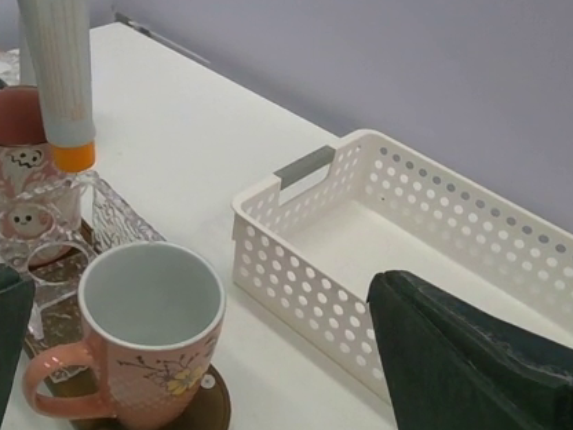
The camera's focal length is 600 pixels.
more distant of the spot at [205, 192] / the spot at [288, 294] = The spot at [205, 192].
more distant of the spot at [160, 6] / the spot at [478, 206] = The spot at [160, 6].
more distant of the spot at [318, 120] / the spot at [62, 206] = The spot at [318, 120].
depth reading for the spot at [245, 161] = 66.9 cm.
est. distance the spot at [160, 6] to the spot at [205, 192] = 41.9 cm.
